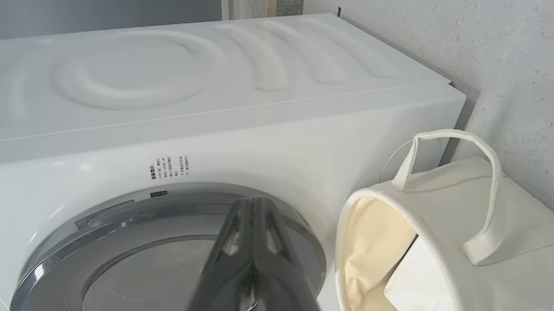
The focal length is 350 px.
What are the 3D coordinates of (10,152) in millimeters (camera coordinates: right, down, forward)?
(-315, -4, 397)

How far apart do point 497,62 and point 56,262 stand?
68.6 cm

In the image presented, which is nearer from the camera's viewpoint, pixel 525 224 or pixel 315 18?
pixel 525 224

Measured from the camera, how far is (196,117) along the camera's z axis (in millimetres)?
471

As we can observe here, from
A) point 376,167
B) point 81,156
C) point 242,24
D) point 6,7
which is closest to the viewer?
point 81,156

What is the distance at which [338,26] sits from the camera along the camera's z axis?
86.9cm

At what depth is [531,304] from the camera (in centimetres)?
39.4

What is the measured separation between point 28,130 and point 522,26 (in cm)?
67.3

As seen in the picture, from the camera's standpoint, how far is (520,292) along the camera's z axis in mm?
387

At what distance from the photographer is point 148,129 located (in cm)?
44.5

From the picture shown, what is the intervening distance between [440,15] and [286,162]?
39.2 centimetres

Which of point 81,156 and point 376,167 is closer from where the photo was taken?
point 81,156

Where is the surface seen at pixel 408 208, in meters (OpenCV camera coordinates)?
(0.151, 0.062, 0.418)

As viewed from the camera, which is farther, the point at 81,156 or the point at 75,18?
the point at 75,18

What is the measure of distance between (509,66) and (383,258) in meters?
0.36

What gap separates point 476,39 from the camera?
23.16 inches

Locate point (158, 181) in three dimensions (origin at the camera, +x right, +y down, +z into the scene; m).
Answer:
(-0.160, 0.035, 0.464)

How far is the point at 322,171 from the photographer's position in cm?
55.5

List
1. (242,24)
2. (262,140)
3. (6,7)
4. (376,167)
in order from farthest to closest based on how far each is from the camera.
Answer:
(6,7) > (242,24) > (376,167) > (262,140)

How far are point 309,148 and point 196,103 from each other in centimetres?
17.1

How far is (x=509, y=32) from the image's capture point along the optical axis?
0.53 meters

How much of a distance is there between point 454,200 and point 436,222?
0.06 m

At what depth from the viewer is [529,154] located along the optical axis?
1.699 feet
